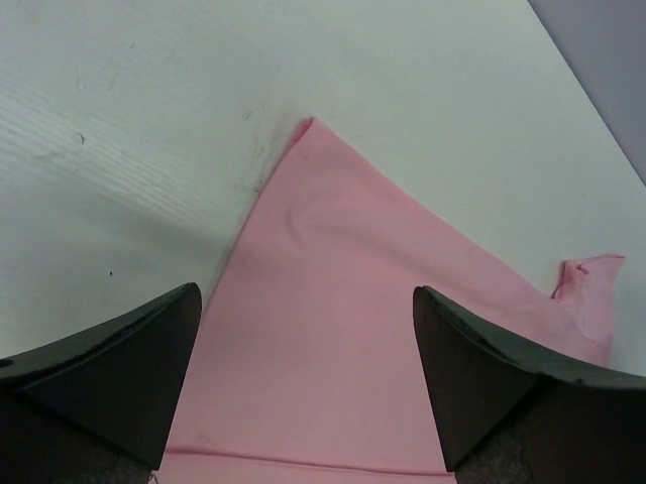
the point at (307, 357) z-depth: 282 millimetres.
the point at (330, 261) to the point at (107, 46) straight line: 180 millimetres.
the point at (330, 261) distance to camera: 282 millimetres.
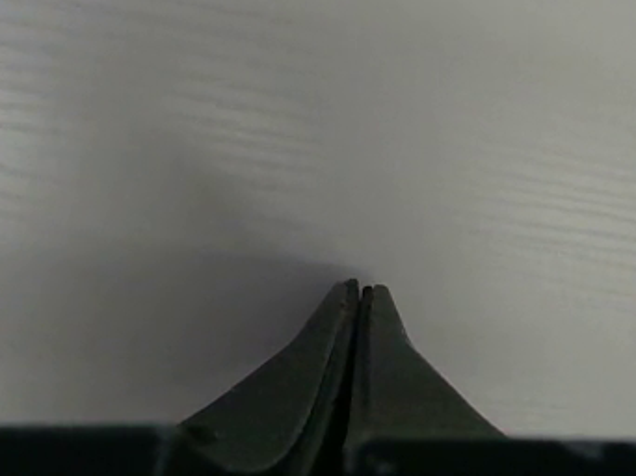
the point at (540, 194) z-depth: 159 millimetres.
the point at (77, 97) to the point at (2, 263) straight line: 32 millimetres.
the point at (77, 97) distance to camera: 131 millimetres.
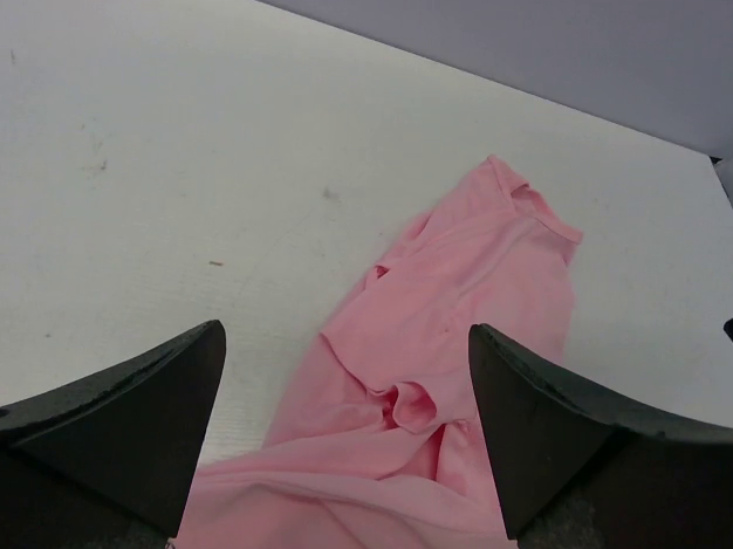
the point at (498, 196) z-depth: 493 millimetres.
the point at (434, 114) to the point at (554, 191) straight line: 171 millimetres.
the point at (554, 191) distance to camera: 556 millimetres.
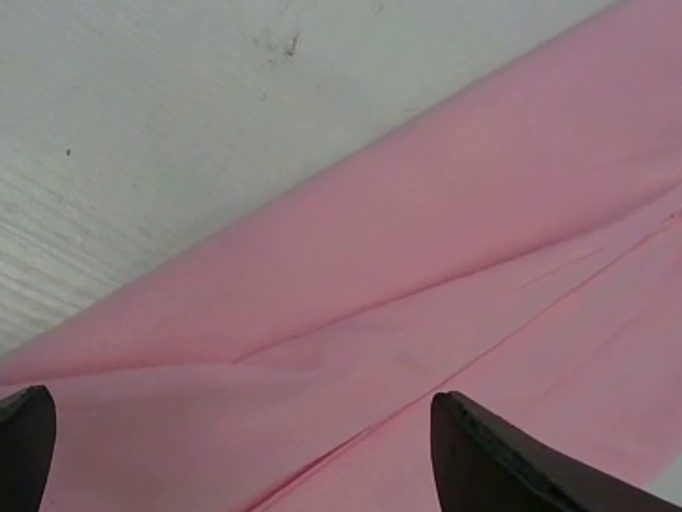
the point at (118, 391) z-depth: 234 millimetres.
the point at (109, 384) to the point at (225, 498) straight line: 61 millimetres.
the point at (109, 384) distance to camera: 232 millimetres.
